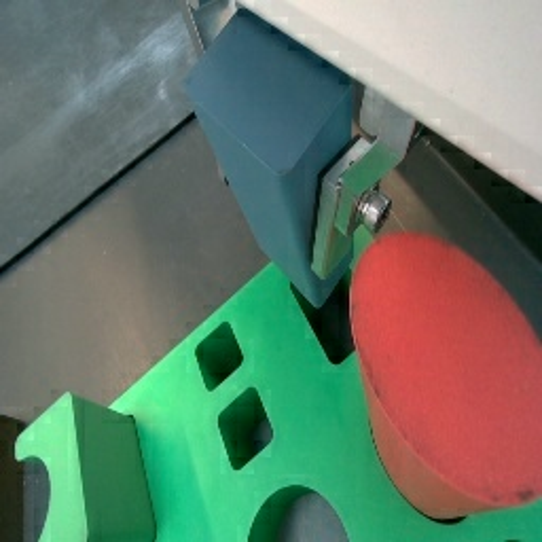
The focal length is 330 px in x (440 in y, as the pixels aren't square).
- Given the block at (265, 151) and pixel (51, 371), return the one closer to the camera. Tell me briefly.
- Closer: the block at (265, 151)
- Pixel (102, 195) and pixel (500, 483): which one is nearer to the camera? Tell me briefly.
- Pixel (500, 483), it seems.
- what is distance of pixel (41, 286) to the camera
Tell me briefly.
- 0.368 m.
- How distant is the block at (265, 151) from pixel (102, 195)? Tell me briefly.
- My estimate is 0.354 m.
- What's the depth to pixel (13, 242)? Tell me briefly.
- The camera is 0.393 m from pixel (13, 242).
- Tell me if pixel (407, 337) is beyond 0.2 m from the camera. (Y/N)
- N
